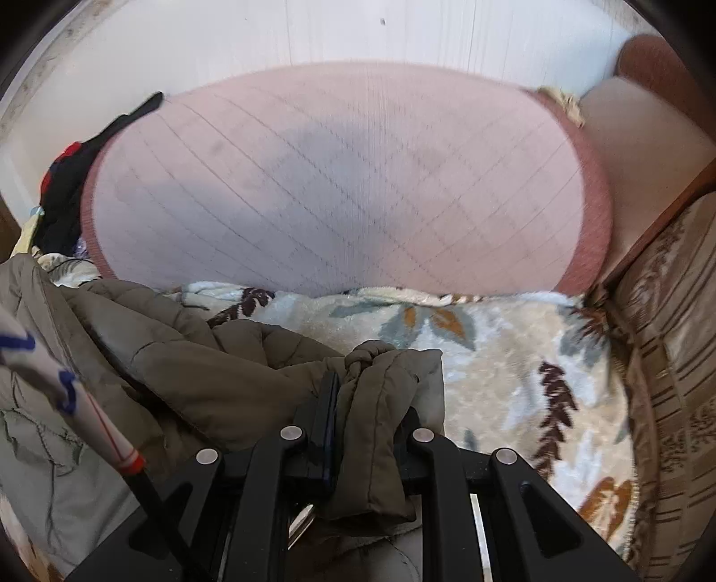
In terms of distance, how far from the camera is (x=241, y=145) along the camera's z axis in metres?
0.212

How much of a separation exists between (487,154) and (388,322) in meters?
0.197

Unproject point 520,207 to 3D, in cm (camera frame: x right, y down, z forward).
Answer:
(16.3, -10.0, 22.1)

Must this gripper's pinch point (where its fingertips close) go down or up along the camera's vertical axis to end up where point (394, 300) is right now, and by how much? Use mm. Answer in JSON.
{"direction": "up", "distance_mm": 46}

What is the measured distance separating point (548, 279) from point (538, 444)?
0.630ft

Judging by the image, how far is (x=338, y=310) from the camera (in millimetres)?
292

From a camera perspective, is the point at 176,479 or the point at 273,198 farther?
the point at 273,198

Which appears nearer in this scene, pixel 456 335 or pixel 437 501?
pixel 437 501

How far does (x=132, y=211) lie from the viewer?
0.762 feet

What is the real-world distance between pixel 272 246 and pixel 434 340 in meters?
0.189

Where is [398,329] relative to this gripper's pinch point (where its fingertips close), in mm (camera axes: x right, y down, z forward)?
(44, -16, 149)

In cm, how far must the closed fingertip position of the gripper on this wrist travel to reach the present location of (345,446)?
4.8

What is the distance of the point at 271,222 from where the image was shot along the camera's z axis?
24.4cm

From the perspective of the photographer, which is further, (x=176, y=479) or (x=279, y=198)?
(x=279, y=198)

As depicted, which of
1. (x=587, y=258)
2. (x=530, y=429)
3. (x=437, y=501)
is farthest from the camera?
(x=587, y=258)

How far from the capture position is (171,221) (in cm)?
24.0

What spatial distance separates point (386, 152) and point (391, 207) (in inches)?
1.98

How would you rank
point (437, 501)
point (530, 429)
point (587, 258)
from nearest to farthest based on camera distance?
point (437, 501)
point (530, 429)
point (587, 258)

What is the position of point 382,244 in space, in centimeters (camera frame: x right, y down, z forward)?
(2.7, -6.2, 25.6)

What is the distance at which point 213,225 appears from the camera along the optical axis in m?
0.244

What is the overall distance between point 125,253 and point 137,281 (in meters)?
0.050

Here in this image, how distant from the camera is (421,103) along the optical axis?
0.205 metres

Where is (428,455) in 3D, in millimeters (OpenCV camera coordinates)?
(22, 43, 70)

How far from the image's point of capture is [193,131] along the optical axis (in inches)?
8.34

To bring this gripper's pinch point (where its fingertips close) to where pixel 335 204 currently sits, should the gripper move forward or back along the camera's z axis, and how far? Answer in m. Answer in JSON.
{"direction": "forward", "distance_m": 0.103}

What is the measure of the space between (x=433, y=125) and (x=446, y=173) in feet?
0.164

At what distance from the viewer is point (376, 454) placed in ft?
0.244
